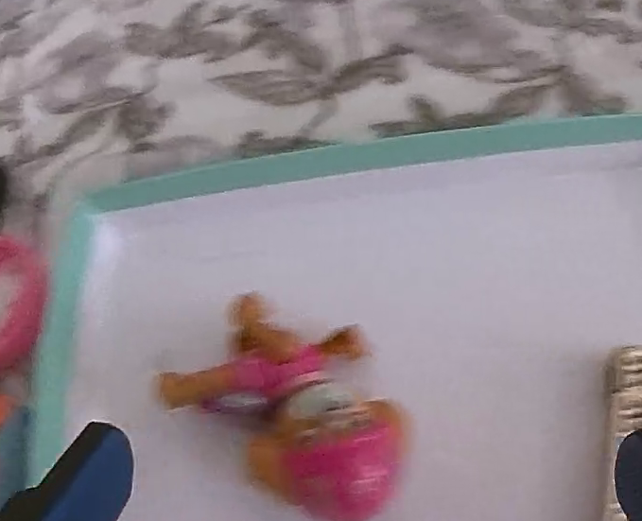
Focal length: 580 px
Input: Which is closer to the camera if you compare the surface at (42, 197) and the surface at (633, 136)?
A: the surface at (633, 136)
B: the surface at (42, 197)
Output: A
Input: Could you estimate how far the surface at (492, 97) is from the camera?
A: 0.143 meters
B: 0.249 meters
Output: B
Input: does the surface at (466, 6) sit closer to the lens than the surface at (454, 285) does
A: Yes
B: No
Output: B
